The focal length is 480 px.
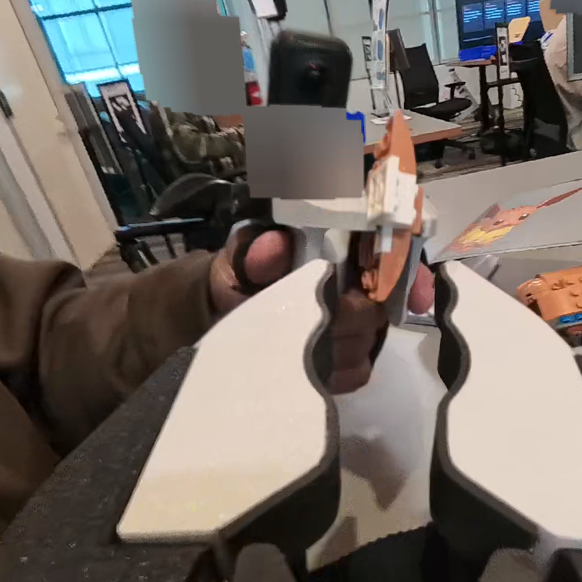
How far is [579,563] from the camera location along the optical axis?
2.12 inches

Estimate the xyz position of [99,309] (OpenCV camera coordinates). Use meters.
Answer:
(-0.125, 0.013, 0.370)

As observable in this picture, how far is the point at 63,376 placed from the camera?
364 millimetres

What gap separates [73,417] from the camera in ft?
1.215

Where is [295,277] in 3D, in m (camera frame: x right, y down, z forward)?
(0.003, -0.003, 0.118)

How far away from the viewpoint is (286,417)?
0.081m

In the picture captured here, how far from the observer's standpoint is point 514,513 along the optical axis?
60mm

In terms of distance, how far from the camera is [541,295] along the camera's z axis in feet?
0.835

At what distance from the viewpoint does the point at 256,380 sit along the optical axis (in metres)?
0.089

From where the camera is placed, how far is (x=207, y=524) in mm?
67

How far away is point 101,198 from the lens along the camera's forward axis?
4.390 metres

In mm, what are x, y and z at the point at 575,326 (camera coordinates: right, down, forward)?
(167, 21, 254)
